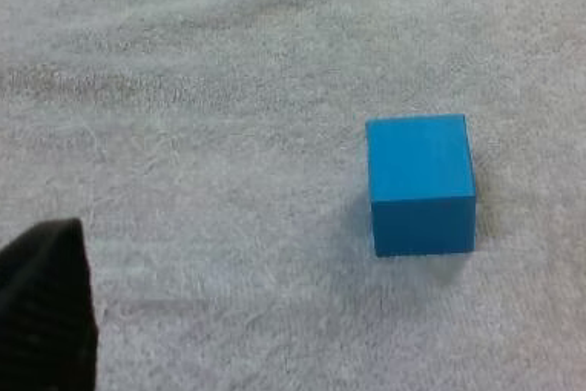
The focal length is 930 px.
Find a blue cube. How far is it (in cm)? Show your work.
Location: (421, 181)
Opposite edges: (418, 115), (426, 254)
Apparent size = √((426 - 418)² + (254 - 115)²) = 139 px
True size ≈ 5.3 cm
Distance from the camera = focal length · true size / apparent size = 930 · 5.3 / 139 = 35.5 cm
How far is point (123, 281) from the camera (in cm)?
36.1
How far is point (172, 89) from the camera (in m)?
0.43
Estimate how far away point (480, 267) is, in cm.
35.0
